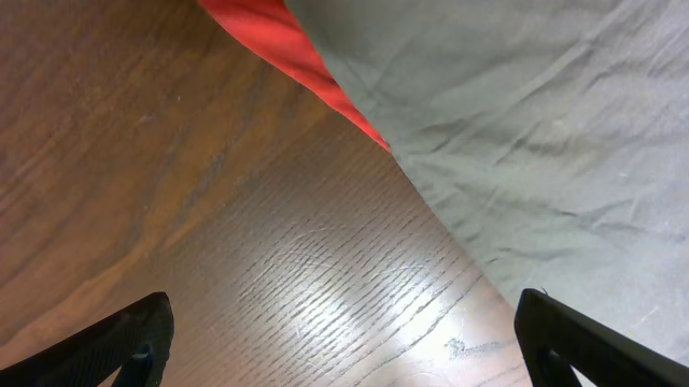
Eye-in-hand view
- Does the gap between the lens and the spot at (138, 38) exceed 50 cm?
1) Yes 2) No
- 2
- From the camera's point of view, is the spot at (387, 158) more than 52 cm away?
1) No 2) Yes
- 1
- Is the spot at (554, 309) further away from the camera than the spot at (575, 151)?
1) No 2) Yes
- 1
